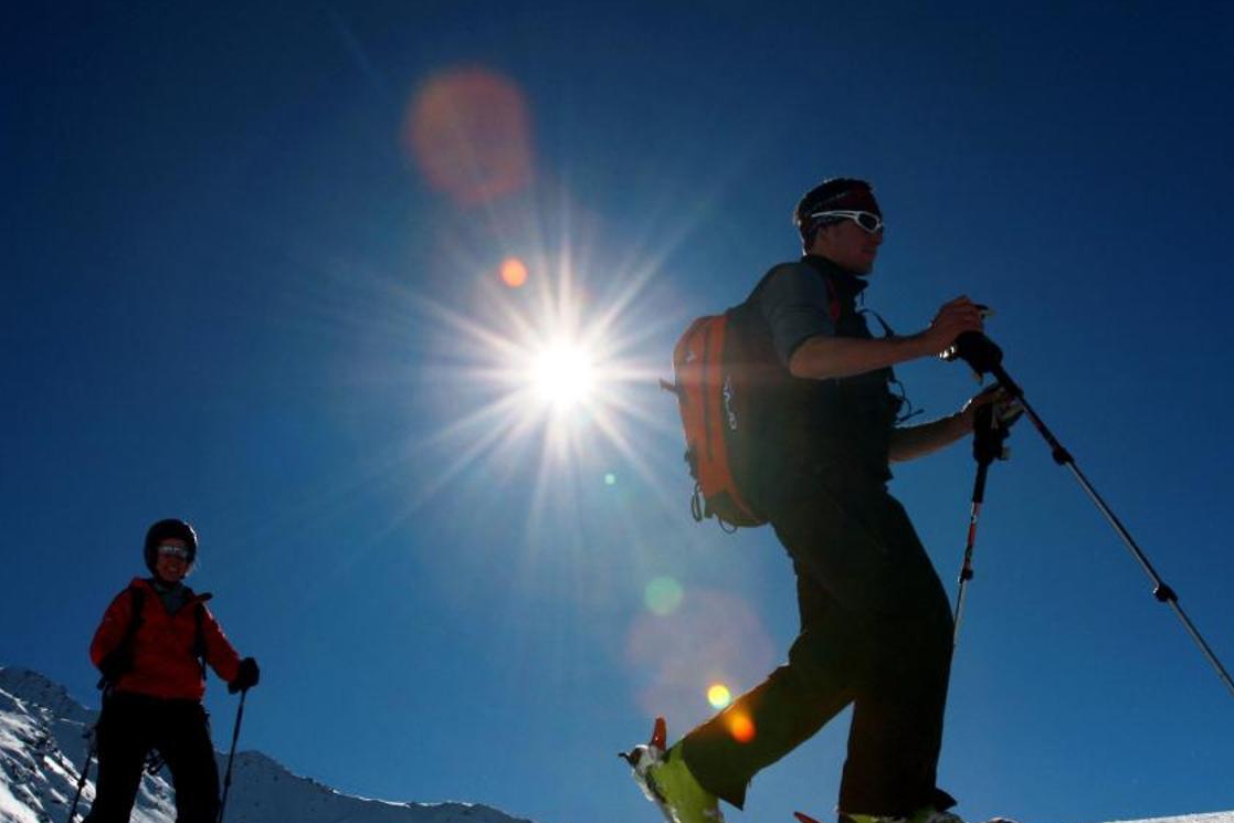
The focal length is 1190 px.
Along whichever side is longest, how long is the orange backpack? Tell me briefly. Approximately 1.9 feet.
Please report the distance between the lens and the woman in red jacket. Tell me briefly. About 15.0 feet.
Tell me how far into the scene the orange backpack sits, measured from the camera. Tell me briefly. Estimated at 10.4 feet.
What's the orange backpack's width? Tell me briefly. The orange backpack: about 0.8 feet.
Estimate how far from the lens the black pant located at (845,655) is. Tell me briefly. About 9.8 feet from the camera.
